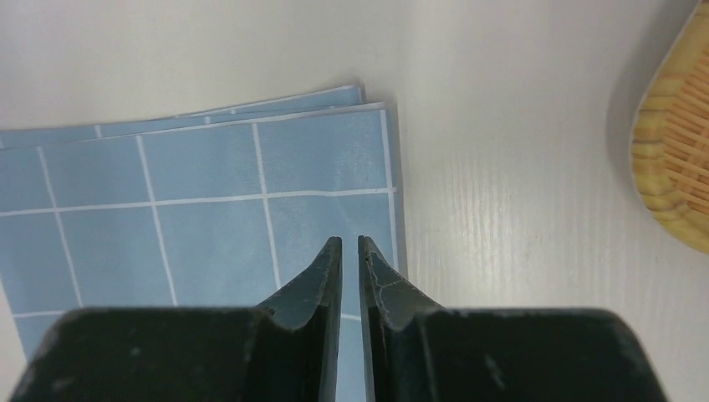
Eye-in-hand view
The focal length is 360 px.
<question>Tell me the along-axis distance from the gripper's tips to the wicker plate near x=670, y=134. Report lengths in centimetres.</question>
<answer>Around 5.1 cm</answer>
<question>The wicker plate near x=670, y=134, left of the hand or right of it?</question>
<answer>Right</answer>
